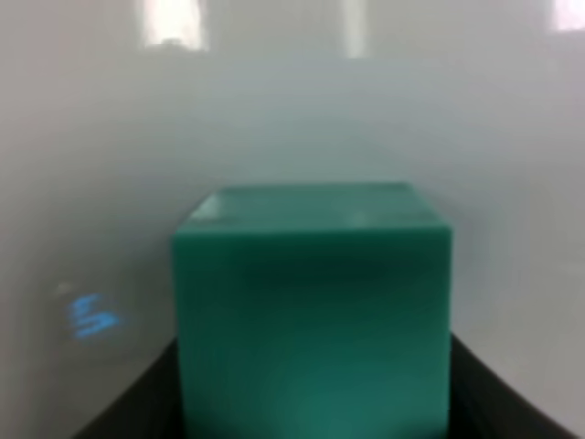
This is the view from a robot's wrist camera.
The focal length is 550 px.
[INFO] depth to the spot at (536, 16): 0.115 meters
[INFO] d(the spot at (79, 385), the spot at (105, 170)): 0.052 meters
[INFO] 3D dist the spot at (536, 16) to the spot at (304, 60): 0.049 meters
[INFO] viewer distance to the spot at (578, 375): 0.133 meters
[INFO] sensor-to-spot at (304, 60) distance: 0.116 meters
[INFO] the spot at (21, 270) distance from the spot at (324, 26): 0.085 meters
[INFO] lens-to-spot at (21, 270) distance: 0.125 meters
